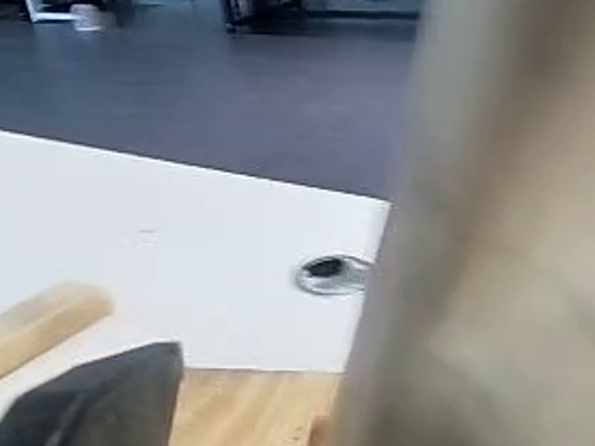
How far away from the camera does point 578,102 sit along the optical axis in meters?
0.043

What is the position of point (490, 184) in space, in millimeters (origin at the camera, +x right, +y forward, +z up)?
(14, 48, 3)

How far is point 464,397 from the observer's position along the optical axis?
0.182ft

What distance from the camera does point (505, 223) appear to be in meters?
0.048

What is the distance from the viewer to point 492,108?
0.152 feet

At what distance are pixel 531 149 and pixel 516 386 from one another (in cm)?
2.1

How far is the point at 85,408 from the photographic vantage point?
72 mm

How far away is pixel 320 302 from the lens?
406 mm

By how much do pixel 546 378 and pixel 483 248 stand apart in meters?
0.013

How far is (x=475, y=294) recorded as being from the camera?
5.1 centimetres

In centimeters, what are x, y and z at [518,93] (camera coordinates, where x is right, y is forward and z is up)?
(1.5, 4.5, 0.9)

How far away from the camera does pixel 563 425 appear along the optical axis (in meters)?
0.055

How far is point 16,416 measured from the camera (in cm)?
7.4

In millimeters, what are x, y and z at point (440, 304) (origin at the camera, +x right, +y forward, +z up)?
(12, 53, -7)

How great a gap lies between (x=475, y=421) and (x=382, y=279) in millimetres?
15
